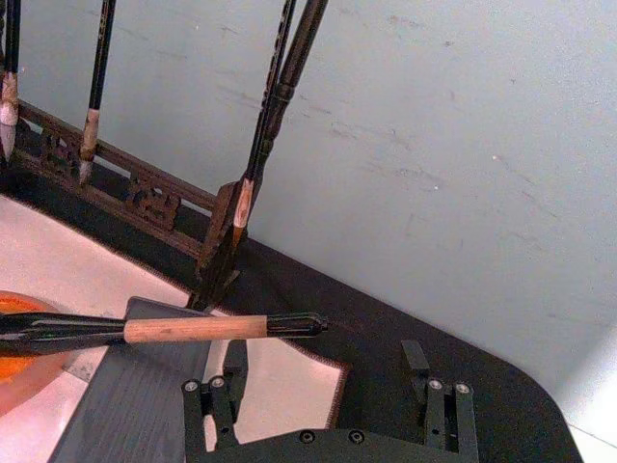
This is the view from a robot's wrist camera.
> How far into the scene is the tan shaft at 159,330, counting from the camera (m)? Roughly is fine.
about 0.22 metres
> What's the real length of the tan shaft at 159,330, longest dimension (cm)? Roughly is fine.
about 8 centimetres
